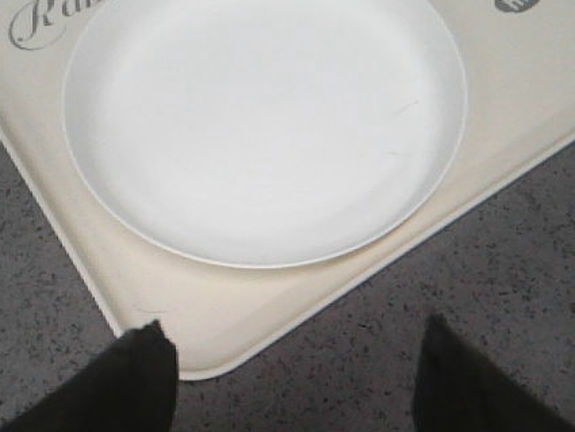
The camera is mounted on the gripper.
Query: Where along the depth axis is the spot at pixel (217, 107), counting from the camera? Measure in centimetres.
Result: Looks like 32.2 cm.
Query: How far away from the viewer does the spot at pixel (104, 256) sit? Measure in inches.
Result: It's roughly 11.3 in from the lens.
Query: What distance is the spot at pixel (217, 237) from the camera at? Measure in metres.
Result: The spot at pixel (217, 237) sits about 0.290 m away.
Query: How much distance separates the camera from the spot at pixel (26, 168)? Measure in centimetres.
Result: I'd estimate 29.9 cm.
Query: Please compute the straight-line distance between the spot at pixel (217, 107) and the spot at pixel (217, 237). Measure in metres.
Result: I get 0.069 m.
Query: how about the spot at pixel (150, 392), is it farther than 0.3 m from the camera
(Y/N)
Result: N
